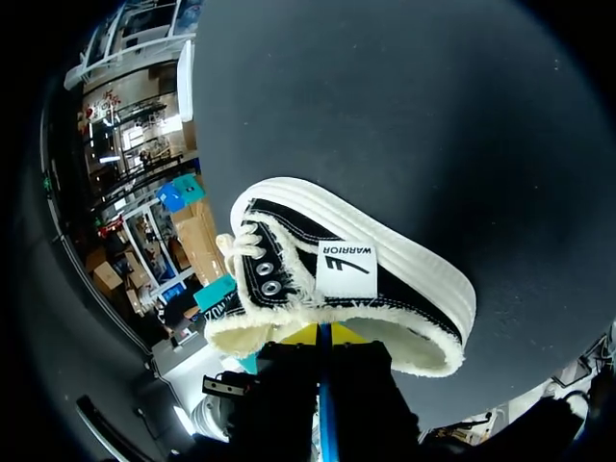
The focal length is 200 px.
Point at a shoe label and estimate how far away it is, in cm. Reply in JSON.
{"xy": [345, 269], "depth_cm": 11.4}
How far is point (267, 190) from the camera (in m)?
0.176
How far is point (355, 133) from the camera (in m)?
0.122
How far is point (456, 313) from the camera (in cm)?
9.5
